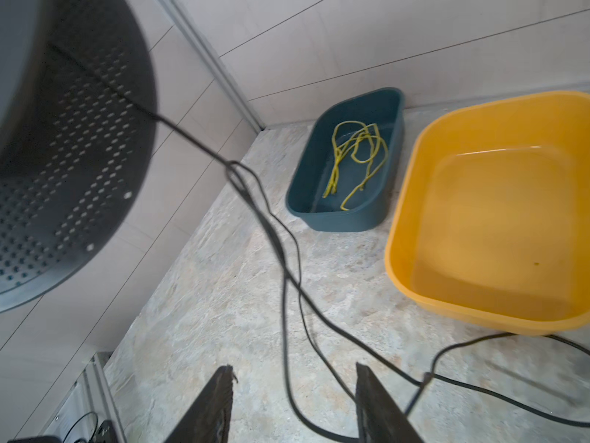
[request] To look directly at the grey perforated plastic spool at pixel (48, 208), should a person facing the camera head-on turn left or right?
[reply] Right.
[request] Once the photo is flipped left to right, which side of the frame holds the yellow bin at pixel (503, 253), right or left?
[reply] Left.
